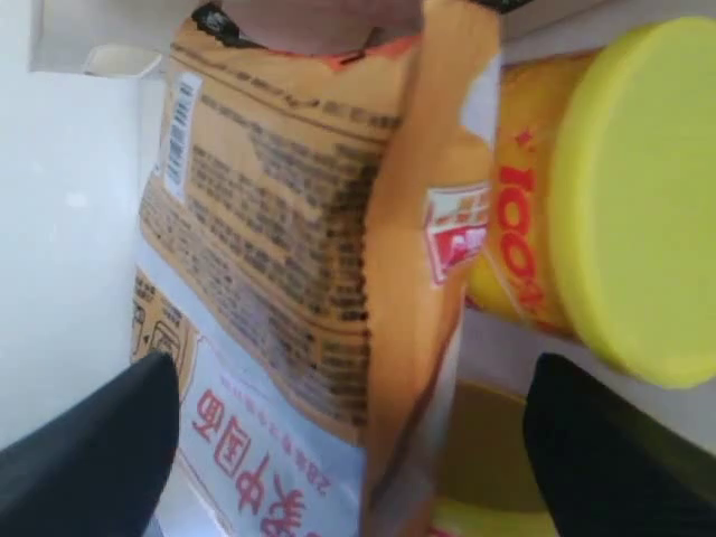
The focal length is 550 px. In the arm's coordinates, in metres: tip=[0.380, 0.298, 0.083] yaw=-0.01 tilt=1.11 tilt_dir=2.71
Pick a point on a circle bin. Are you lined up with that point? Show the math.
Circle bin: pixel (597, 256)
Where the gripper would land if it went straight down: (353, 392)
Error right in the picture ≈ 0.043 m
Error up in the picture ≈ 0.030 m
Picture right, in the arm's axes = (cos(yaw), sin(yaw)) = (cos(-0.01), sin(-0.01)) = (1.000, -0.010)
Picture up, in the arm's axes = (-sin(yaw), cos(yaw)) = (0.010, 1.000)
Move = error right × picture right + error up × picture up = 0.043 × (1.000, -0.010) + 0.030 × (0.010, 1.000) = (0.043, 0.030) m
Target = tip + move = (0.380, 0.298) + (0.043, 0.030) = (0.423, 0.328) m
Distance to move = √(0.043² + 0.030²) = 0.052 m
Lined up (within 0.02 m)? 0.052 ≥ 0.02, so no
